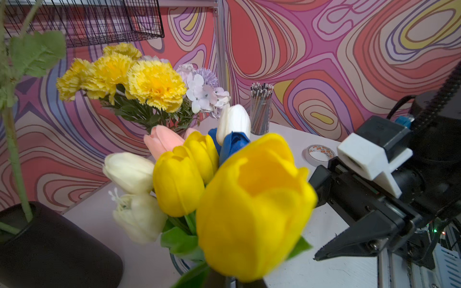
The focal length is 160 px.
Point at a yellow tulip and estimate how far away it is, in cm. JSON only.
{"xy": [178, 182], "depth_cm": 10.4}
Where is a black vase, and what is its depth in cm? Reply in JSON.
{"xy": [53, 256], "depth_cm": 21.9}
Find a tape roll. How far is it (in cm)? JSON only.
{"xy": [320, 151], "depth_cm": 57.6}
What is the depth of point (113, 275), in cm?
30.4
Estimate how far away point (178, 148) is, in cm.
11.6
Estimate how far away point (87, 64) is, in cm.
25.6
